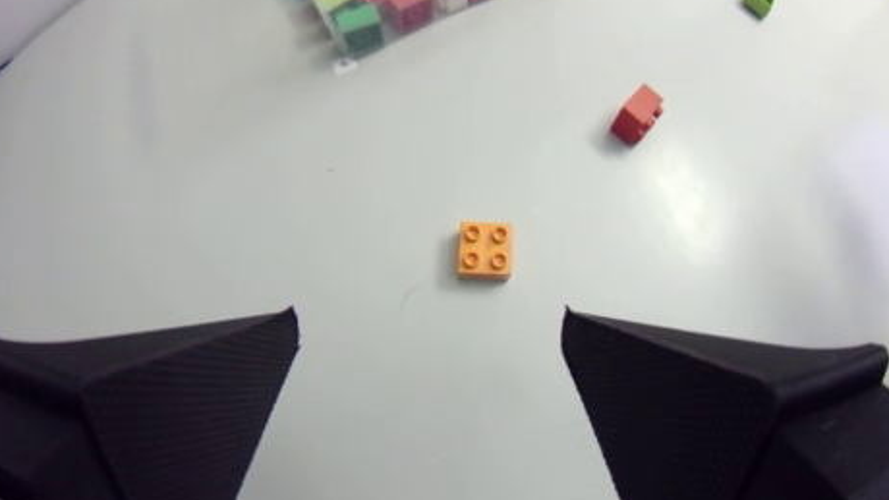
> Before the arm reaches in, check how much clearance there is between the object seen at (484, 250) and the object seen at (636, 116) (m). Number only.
0.11
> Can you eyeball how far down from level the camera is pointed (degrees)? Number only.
75
